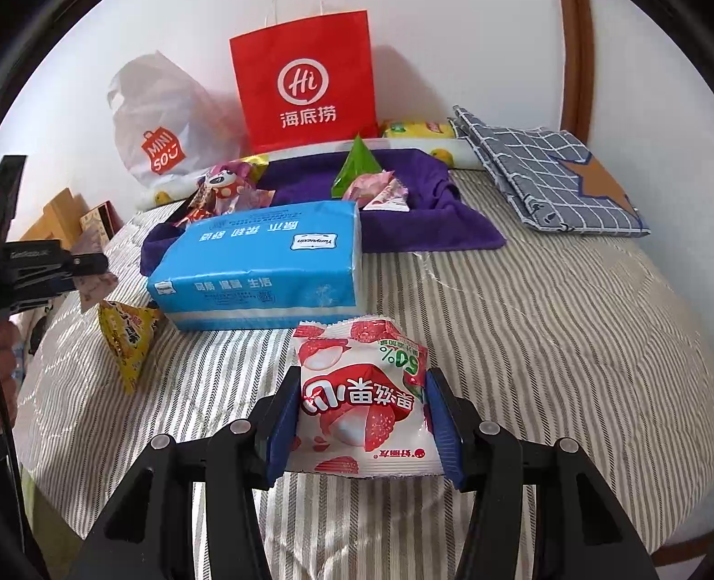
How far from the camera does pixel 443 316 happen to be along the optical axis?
19.1 cm

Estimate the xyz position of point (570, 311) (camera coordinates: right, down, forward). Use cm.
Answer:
(17.5, 1.5, 18.1)

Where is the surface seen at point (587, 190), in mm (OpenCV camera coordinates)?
(342, -155, 294)

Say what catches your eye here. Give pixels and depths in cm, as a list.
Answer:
- lychee snack bag [364, 398]: 9.5 cm

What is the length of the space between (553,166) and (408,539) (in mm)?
498

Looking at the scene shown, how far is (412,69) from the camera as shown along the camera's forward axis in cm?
42.5

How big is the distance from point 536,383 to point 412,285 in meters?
0.119

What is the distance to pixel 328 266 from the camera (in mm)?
154

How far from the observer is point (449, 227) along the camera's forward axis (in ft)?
0.763

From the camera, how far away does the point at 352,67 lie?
0.332 metres

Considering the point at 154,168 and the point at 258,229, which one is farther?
the point at 154,168

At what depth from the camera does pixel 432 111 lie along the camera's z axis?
1.583 feet

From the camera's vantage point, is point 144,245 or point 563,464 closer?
point 563,464

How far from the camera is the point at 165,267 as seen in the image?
17.1 centimetres

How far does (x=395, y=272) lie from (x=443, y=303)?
5.0 centimetres

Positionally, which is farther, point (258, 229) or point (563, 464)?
point (258, 229)

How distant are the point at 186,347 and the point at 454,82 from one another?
0.626 meters

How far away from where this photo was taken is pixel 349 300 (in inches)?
6.65
